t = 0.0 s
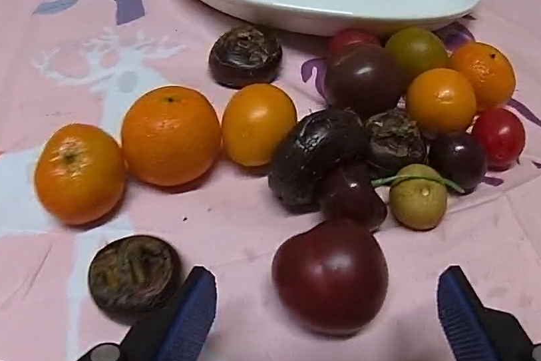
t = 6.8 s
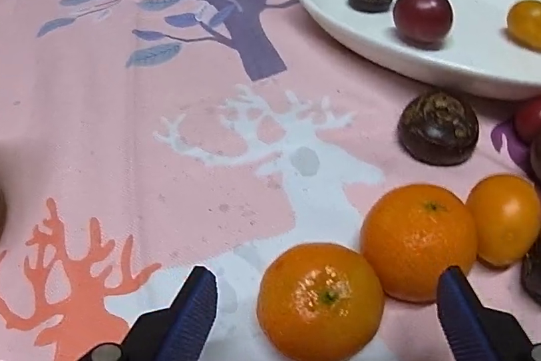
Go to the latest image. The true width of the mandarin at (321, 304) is 1.6 inches.
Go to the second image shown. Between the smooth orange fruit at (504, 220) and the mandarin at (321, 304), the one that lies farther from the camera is the smooth orange fruit.
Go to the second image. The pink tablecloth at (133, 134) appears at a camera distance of 8.2 inches.
